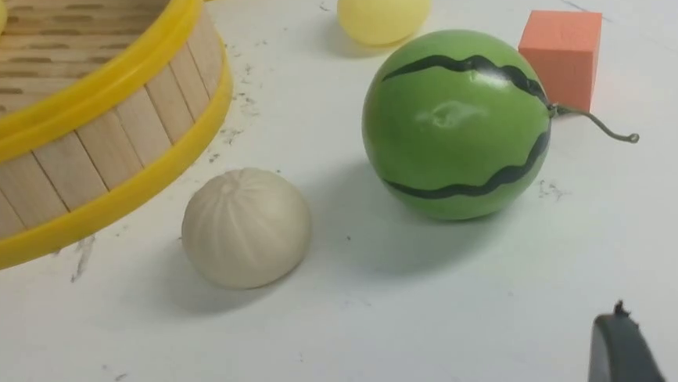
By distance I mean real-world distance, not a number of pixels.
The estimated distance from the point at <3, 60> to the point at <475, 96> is 281 mm.
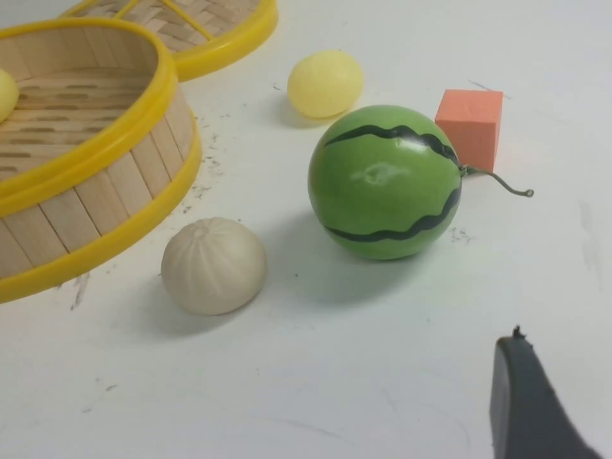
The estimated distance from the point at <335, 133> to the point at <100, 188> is 134 mm.
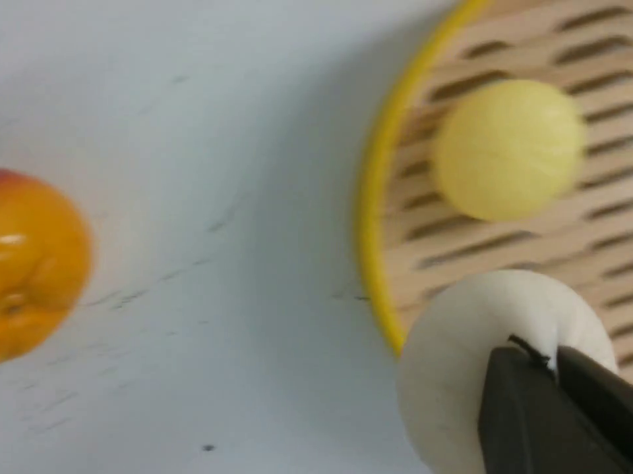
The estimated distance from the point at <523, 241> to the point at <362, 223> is 67 mm.
